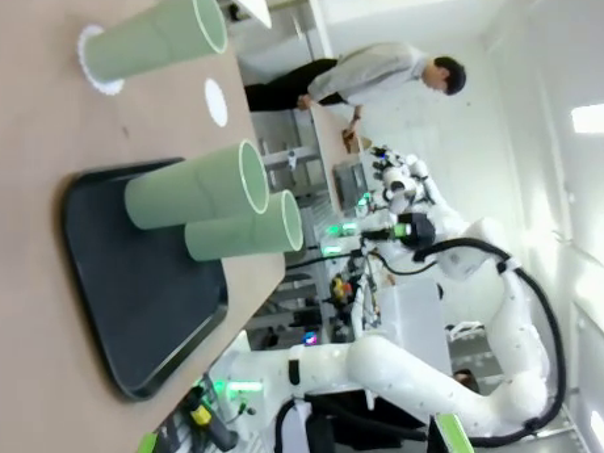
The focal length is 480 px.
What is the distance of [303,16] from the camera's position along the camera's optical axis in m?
3.589

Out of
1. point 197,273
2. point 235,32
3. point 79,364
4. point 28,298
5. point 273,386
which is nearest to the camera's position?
point 28,298

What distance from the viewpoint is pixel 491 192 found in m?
5.022

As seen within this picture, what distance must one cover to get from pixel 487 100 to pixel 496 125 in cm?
28.8

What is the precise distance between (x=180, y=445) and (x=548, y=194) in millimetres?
4257

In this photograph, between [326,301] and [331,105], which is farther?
[331,105]

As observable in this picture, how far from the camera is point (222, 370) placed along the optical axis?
3.322 feet

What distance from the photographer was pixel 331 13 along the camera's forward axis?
12.301ft

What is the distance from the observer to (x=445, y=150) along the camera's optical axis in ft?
16.751

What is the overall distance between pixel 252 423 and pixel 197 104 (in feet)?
2.279

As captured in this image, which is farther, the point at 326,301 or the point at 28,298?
the point at 326,301

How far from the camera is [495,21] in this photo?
415.7cm

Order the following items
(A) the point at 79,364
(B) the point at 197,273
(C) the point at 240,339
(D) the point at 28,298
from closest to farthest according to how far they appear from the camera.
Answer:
(D) the point at 28,298, (A) the point at 79,364, (B) the point at 197,273, (C) the point at 240,339

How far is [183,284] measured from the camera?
656mm

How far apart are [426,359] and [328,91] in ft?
4.967

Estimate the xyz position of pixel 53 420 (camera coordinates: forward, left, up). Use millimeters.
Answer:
(364, 223, -173)

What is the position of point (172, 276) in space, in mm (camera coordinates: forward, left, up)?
(634, 176, -67)

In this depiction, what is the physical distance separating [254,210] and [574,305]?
4.095 meters

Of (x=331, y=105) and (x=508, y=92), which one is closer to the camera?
(x=331, y=105)

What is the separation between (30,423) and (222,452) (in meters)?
0.637

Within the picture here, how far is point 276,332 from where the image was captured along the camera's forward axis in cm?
273.1

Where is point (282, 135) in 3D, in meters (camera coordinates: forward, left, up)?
(4.414, 0.172, 0.846)

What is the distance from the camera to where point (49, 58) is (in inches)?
17.84
